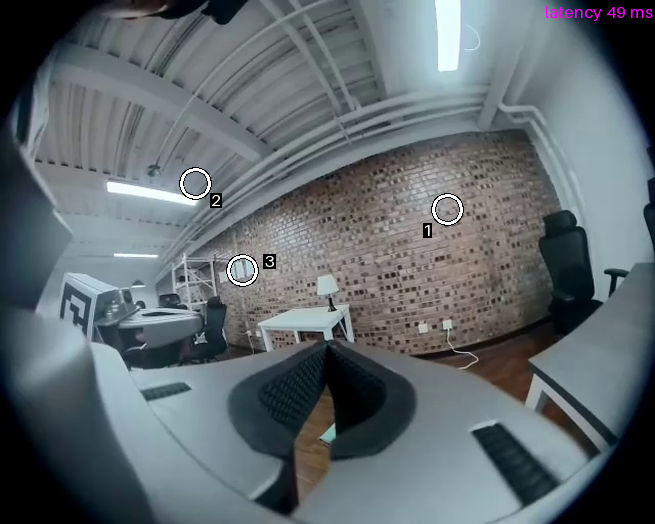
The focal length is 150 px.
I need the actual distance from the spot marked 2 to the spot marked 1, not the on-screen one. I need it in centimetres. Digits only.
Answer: 345
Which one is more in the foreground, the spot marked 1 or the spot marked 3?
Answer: spot marked 1
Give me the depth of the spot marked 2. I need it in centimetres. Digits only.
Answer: 191
